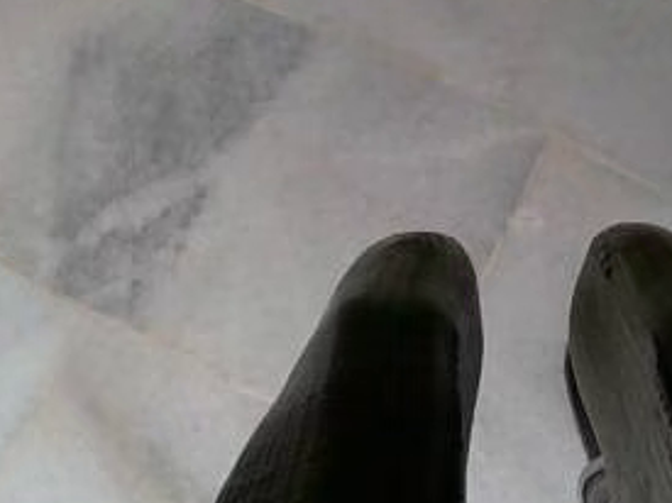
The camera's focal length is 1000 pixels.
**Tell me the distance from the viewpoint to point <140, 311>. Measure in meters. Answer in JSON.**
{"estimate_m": 0.743}

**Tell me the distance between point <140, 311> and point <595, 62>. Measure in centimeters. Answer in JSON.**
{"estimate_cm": 37.0}

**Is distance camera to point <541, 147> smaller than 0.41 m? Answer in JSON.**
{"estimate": false}

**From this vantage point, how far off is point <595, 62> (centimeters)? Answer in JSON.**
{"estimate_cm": 65.3}

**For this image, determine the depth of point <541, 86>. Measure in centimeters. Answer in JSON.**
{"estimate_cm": 66.3}

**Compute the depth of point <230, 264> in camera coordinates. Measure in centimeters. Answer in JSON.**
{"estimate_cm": 72.4}

